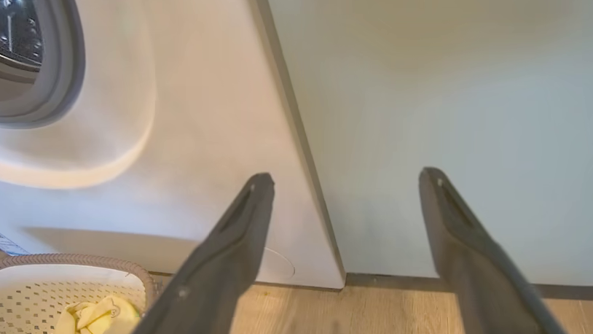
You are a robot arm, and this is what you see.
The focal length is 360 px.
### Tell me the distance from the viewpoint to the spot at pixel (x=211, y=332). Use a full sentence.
The scene depth at the spot at pixel (x=211, y=332) is 7.2cm.

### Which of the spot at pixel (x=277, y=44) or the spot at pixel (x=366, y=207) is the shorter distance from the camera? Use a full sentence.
In this photo, of the spot at pixel (x=277, y=44) and the spot at pixel (x=366, y=207), the one closer to the camera is the spot at pixel (x=277, y=44).

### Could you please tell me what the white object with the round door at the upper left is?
It is a front-loading washing machine.

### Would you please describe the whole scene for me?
The photo shows a white front-loading appliance on the left beside a plain, pale upright surface, with a wood-look floor below. A light-coloured basket with holes sits at the lower left and holds some yellow fabric. Two dark gripper fingers reach in from the bottom of the view.

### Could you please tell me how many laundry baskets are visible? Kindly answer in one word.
One

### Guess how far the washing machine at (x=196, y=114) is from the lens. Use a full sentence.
The image puts the washing machine at (x=196, y=114) at a depth of 28.6cm.

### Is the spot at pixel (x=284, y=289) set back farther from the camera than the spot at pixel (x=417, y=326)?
Yes.

